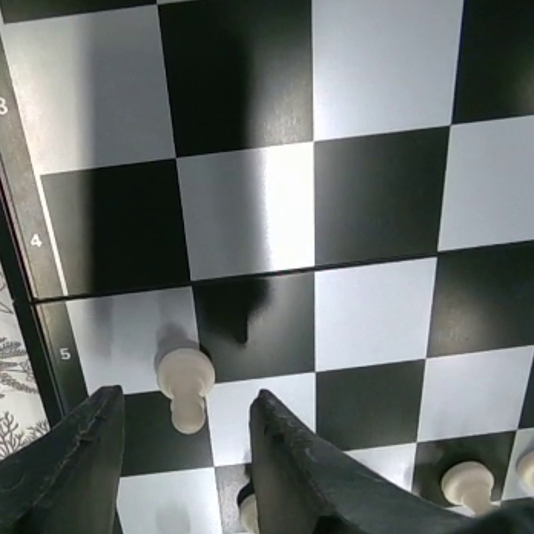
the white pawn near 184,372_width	1.3 cm.
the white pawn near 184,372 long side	2.2 cm.
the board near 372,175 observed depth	14.1 cm.
